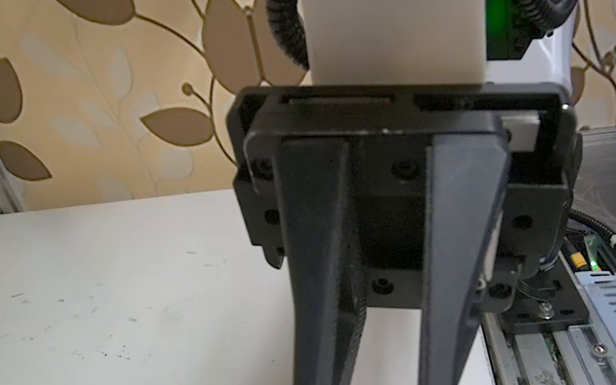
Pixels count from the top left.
What's the depth of the surface at (209,371) in this frame? 15.4 inches
quick q: the surface at (174,171) farther from cam than the surface at (562,311)? yes
How much distance separates the camera from the surface at (144,306)? 19.6 inches
At what distance from the camera does the surface at (42,167) appear? 33.2 inches
Camera distance of the surface at (120,212)? 28.5 inches
